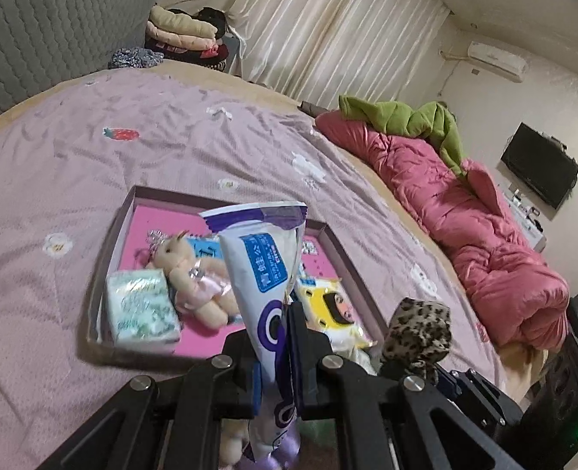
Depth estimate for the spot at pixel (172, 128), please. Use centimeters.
49.5 cm.

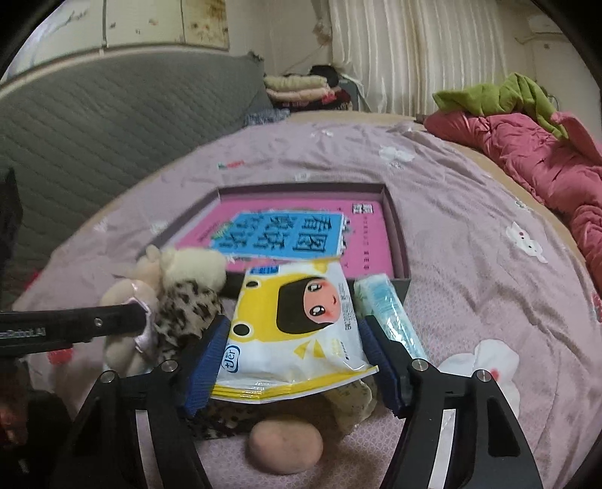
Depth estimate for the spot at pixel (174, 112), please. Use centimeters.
74.7 cm.

